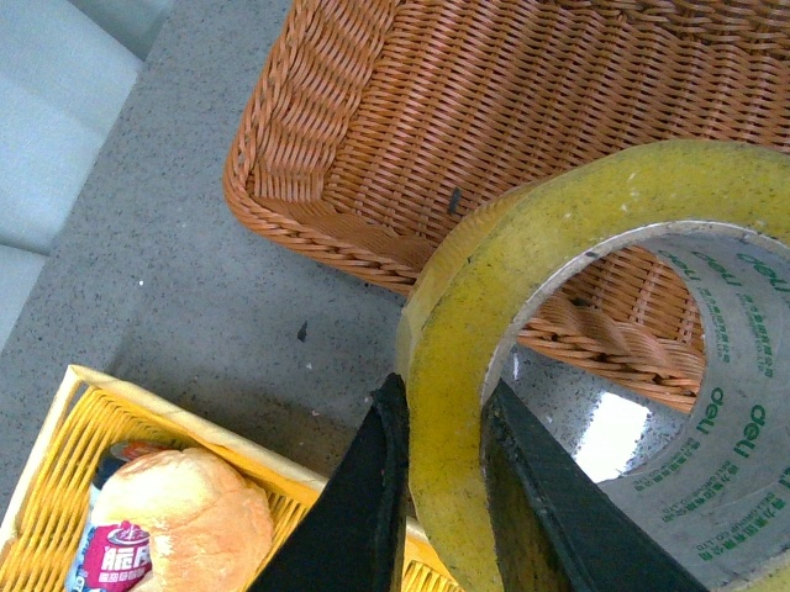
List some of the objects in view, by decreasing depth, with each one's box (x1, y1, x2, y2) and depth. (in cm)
brown wicker basket: [223, 0, 790, 409]; 31.3 cm
yellow plastic basket: [0, 366, 460, 592]; 28.0 cm
round bread bun: [91, 449, 273, 592]; 24.2 cm

